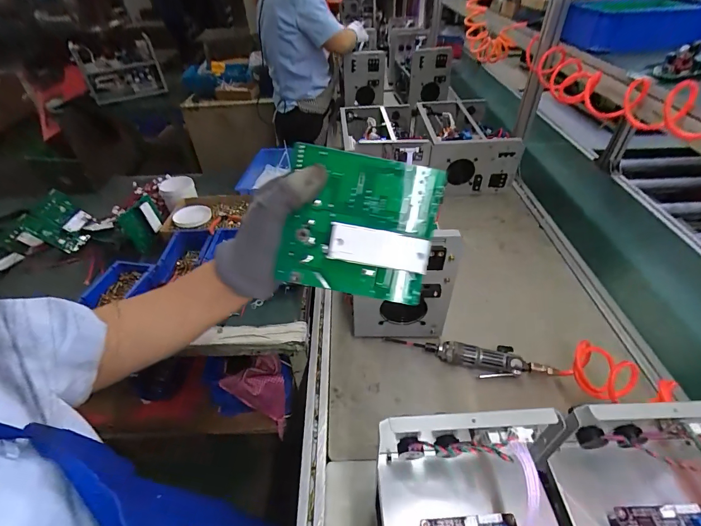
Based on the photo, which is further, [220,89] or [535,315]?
[220,89]

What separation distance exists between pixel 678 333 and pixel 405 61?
4.791 feet

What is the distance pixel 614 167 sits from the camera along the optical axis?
1.177 m

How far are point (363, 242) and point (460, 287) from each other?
627 mm

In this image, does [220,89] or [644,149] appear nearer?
[644,149]

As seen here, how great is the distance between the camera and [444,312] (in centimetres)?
66.8

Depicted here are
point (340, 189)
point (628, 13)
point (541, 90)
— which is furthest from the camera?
point (541, 90)

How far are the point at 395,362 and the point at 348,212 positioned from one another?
46.8 centimetres

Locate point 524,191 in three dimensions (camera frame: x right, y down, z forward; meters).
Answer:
(0.556, -0.229, 1.115)

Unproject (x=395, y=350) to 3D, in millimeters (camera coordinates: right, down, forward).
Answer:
(93, 178, 712)

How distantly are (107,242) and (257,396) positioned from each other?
554 millimetres

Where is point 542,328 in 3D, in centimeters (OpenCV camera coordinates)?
(42.3, 14.3, 77.0)

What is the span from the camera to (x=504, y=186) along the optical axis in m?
1.107

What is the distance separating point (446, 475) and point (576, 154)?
1.275 m

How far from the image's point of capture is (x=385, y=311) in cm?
68.2

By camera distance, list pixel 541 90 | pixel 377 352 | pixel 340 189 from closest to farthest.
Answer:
pixel 340 189
pixel 377 352
pixel 541 90

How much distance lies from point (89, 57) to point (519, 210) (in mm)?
2322

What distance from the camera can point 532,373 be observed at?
649mm

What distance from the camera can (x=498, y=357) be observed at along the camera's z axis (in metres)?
0.661

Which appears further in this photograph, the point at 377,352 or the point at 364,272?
the point at 377,352

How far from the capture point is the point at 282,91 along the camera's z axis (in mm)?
1612

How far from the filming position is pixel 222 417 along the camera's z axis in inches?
37.03

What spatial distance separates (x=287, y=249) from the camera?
0.313 m
